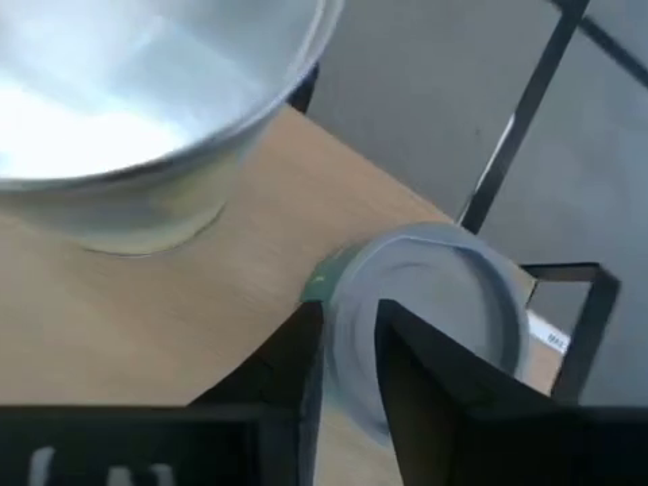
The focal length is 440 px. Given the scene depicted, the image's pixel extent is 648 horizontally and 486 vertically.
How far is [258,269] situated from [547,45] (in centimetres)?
152.9

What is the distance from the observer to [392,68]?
48.95 inches

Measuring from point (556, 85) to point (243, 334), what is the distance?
1517mm

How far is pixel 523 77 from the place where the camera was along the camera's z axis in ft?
4.540

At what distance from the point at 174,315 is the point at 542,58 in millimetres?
1535

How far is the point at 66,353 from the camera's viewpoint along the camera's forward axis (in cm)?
24.2

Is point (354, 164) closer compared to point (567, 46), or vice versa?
point (354, 164)

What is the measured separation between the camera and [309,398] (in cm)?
6.5

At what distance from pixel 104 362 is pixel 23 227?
9.1 centimetres

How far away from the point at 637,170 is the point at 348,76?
105.5 cm

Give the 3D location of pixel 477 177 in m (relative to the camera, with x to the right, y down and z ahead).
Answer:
(0.448, -0.192, 1.292)

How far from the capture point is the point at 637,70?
1.556 metres

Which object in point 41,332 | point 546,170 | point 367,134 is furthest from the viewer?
point 546,170

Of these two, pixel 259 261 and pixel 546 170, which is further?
pixel 546 170

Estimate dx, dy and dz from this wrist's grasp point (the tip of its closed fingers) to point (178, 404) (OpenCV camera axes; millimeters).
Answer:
(-93, 78, 147)

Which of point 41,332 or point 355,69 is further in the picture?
point 355,69

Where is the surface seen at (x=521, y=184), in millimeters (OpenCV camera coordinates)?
(600, -179, 1343)

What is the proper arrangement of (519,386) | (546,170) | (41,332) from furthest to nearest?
1. (546,170)
2. (41,332)
3. (519,386)

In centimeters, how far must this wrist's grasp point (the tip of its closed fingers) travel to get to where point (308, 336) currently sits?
3.0

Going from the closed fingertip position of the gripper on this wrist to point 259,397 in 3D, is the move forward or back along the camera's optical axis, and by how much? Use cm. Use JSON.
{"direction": "back", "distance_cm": 5.1}

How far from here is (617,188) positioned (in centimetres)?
146.0

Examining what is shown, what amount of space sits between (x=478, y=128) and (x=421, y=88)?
0.212 meters

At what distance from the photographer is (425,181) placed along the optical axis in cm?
123.8

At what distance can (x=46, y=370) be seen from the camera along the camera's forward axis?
23.7 centimetres

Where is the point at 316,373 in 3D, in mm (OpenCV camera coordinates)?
(-1, 23, 76)

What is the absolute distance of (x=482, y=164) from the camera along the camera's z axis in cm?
130.2

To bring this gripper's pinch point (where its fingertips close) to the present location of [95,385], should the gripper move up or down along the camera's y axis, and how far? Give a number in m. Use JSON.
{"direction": "down", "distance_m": 0.064}
